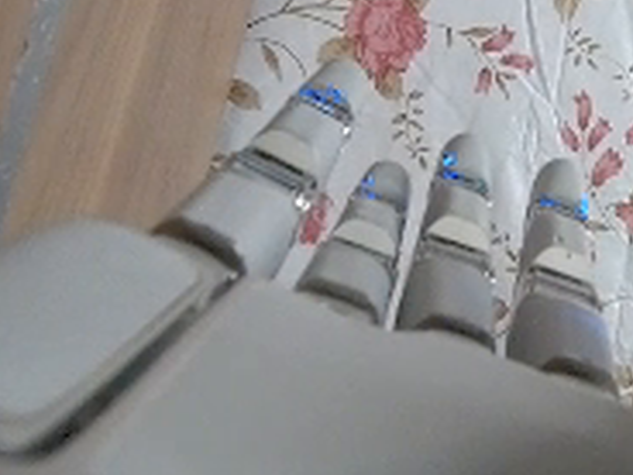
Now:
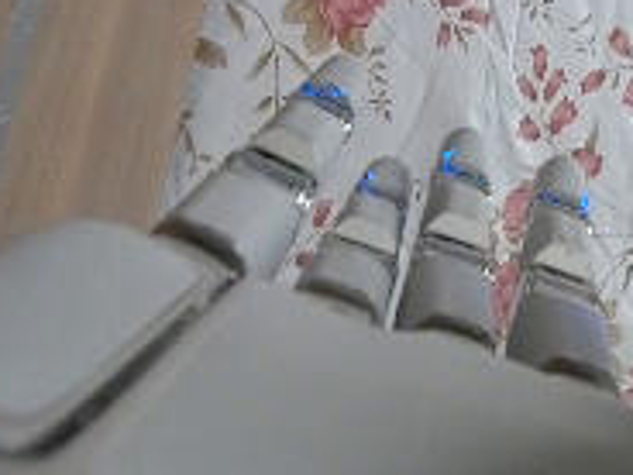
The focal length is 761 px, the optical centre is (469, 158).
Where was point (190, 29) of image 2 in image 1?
[223, 71]
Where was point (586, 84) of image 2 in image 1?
[631, 134]
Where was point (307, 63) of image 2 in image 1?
hidden
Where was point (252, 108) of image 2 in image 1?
hidden
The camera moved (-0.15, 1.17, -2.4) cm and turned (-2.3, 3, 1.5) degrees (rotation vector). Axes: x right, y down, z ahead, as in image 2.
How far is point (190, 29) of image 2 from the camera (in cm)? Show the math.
Same point in image 1: (223, 71)
Lens distortion: small, but non-square pixels can throw off triangulation
Depth by eye ~ 48.6 cm
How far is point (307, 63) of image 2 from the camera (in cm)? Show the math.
Same point in image 1: hidden, so can't triangulate
Depth by eye ~ 53.9 cm
